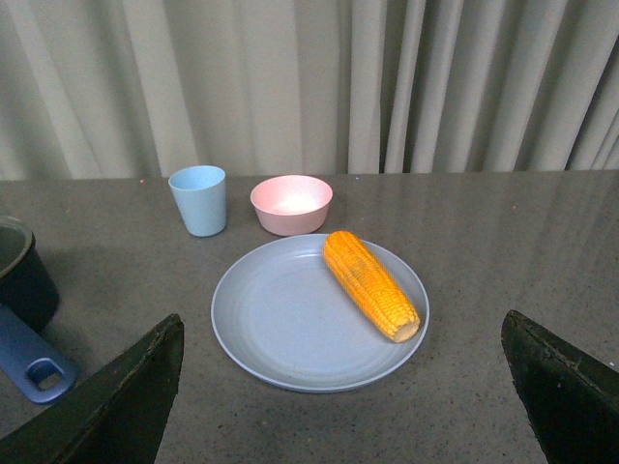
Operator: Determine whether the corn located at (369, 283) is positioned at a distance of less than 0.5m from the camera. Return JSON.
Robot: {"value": true}
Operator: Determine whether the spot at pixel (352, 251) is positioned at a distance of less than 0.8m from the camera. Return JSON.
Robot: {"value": true}
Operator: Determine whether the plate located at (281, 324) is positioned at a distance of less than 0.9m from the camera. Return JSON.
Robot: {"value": true}
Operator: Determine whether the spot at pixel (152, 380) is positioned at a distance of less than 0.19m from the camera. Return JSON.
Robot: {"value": true}
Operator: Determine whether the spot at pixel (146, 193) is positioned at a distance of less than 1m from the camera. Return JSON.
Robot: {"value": true}
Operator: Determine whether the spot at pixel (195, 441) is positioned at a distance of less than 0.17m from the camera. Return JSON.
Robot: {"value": false}
